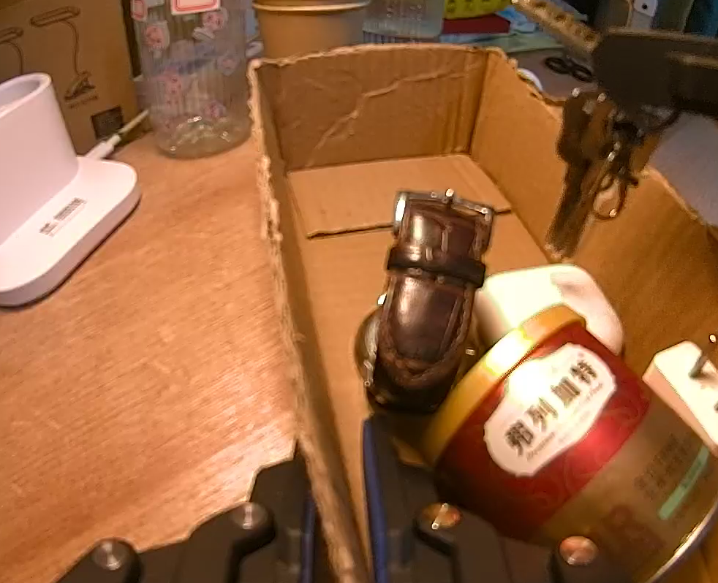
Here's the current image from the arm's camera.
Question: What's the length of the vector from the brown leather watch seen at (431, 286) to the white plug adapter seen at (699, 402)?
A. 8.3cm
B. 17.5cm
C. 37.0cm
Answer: A

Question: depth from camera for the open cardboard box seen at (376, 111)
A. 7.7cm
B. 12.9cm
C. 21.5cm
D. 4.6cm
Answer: C

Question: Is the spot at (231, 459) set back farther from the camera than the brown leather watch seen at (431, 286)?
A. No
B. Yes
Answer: B

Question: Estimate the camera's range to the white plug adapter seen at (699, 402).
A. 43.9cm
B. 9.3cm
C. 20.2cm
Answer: B

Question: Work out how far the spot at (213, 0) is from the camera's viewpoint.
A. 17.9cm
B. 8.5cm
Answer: A

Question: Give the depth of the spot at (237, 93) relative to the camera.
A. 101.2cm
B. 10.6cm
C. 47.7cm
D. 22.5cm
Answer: D

